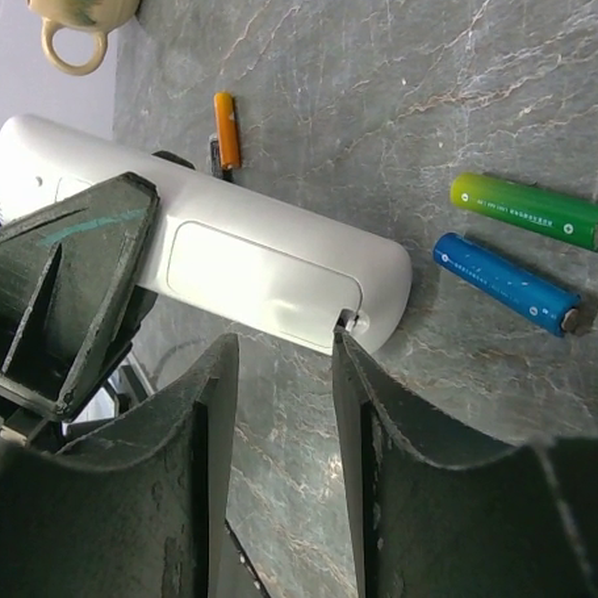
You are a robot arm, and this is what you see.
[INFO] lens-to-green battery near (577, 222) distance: 112 mm
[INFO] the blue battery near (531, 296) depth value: 123 mm
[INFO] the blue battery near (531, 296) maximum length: 43 mm
